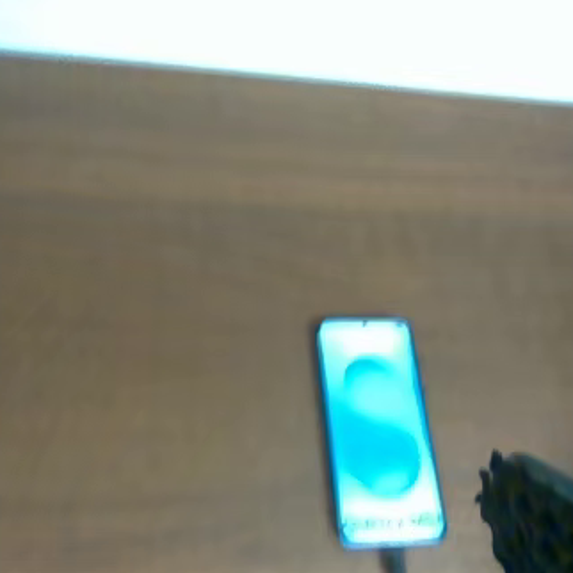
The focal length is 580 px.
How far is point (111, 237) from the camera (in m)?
0.461
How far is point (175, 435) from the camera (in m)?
0.403
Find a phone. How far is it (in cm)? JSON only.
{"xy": [381, 452], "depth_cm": 41.0}
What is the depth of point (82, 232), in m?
0.459
